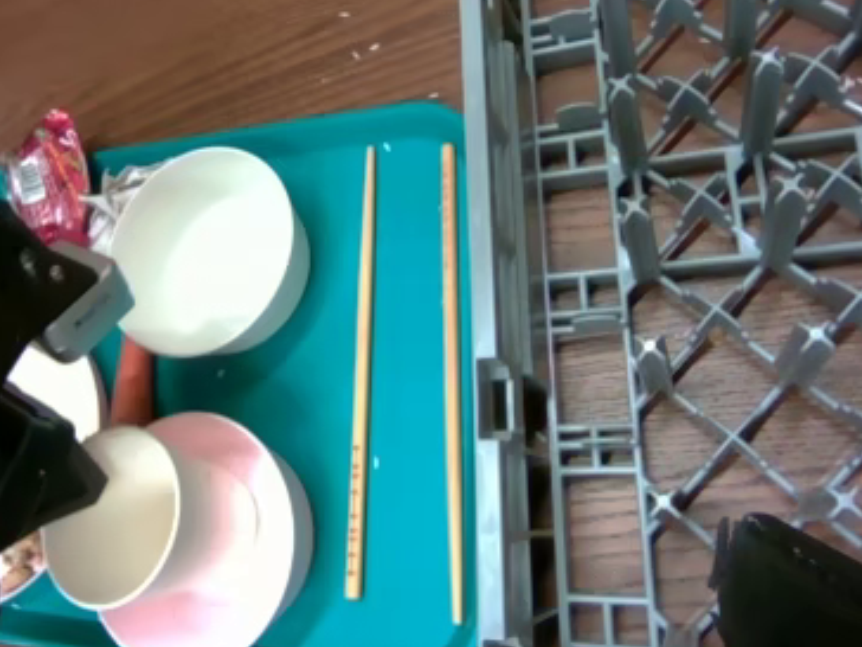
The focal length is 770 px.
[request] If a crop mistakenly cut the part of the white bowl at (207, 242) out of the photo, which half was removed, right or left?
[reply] left
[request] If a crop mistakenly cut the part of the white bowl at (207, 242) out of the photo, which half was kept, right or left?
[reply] right
